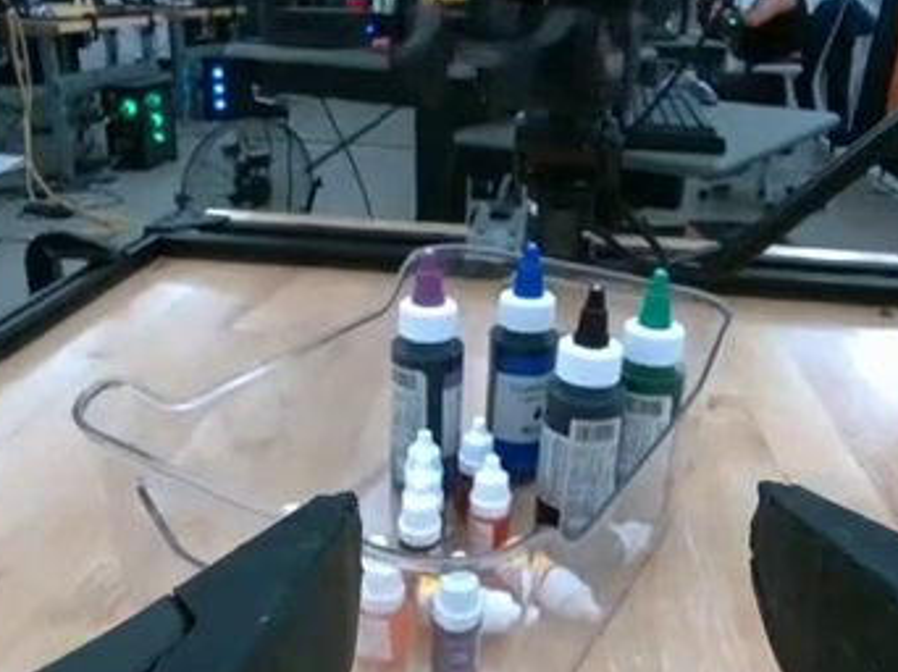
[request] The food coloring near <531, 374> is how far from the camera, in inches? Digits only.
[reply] 14.3
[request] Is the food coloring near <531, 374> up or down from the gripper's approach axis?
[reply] down
